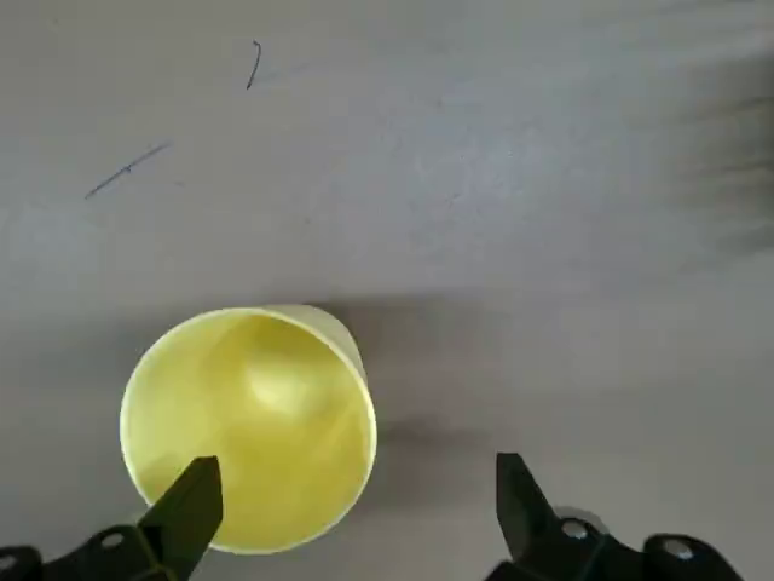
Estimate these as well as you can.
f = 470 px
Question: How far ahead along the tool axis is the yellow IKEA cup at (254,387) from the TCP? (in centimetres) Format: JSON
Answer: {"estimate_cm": 5.9}

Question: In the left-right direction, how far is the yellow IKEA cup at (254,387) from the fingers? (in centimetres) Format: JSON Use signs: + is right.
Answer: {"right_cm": -5.3}

